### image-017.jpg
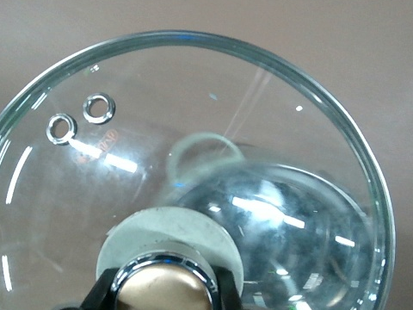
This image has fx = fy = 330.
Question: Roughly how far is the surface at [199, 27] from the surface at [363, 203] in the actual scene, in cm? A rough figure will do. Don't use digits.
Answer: thirty-one centimetres

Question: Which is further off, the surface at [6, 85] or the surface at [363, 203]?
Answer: the surface at [6, 85]

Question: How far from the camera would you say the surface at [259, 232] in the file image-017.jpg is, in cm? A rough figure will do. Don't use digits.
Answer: twenty centimetres

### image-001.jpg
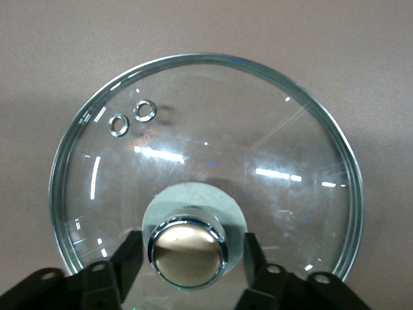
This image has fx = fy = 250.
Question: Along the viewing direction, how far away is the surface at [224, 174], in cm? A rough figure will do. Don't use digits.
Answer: nineteen centimetres

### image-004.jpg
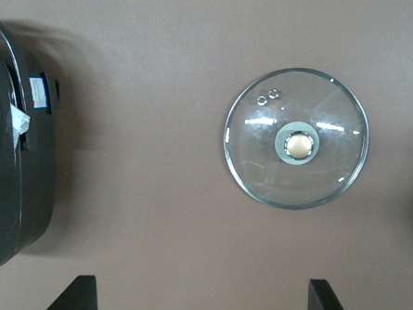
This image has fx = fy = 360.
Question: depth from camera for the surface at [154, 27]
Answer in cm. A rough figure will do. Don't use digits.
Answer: sixty centimetres

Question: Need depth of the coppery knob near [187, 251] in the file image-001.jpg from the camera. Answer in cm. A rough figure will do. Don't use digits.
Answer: fourteen centimetres

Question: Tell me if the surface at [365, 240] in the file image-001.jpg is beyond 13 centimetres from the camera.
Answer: yes

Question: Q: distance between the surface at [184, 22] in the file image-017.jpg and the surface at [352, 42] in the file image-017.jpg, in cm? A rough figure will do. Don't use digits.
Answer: twenty-one centimetres

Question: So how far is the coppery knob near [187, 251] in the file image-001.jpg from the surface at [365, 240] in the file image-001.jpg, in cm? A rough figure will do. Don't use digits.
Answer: fourteen centimetres

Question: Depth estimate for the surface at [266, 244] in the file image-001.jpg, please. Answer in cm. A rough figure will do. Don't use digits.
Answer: twenty centimetres

